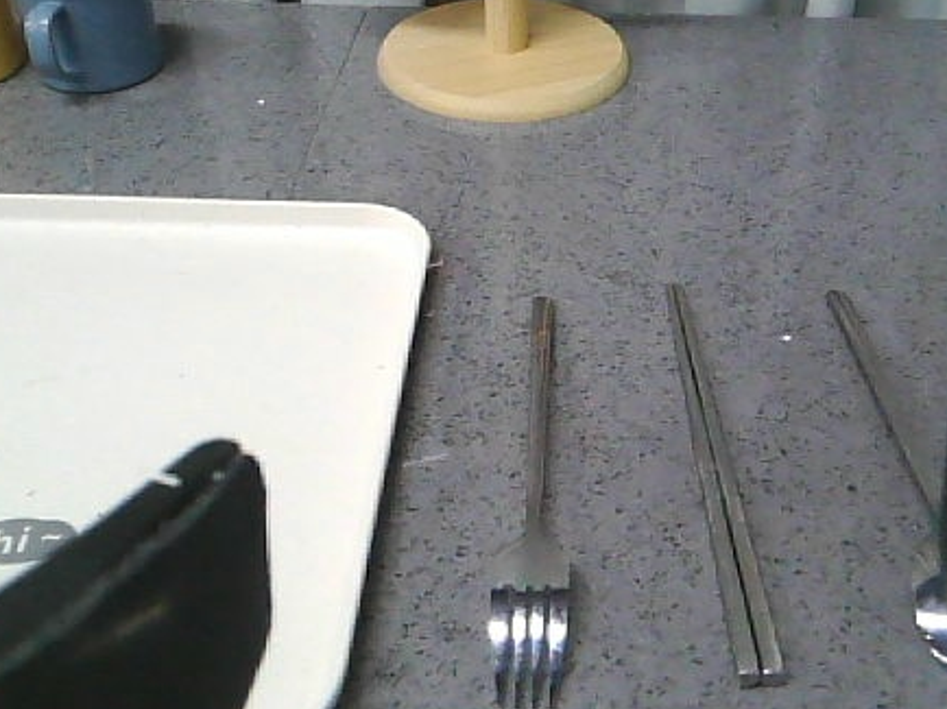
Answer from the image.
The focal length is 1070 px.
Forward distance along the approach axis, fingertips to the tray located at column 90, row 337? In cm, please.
28.4 cm in the pointing direction.
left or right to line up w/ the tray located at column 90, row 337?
The answer is left.
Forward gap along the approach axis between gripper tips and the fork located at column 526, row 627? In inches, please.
The fork located at column 526, row 627: 6.4 in.
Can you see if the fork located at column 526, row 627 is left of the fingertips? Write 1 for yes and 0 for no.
1
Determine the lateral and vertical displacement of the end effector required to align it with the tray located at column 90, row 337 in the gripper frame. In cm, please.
To line the gripper up with the tray located at column 90, row 337 in its own frame, it should move 20.3 cm to the left and 12.4 cm down.
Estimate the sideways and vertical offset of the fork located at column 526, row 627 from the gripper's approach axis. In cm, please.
The gripper should go 2.4 cm to the left and 16.0 cm down.
